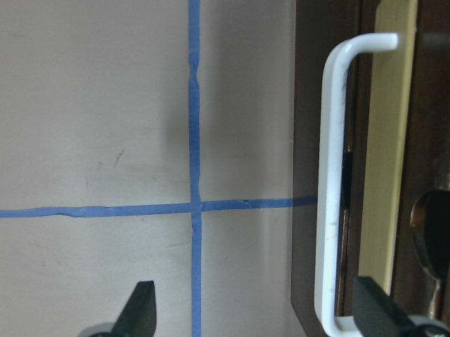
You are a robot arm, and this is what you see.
Per the wrist feed, pointing the jaws at the metal handle at 375,42 needs a move up.
Relative to the end effector, the metal handle at 375,42 falls on the right.
Along the tool axis, the metal handle at 375,42 sits beyond the tool tip by 0.4 inches.
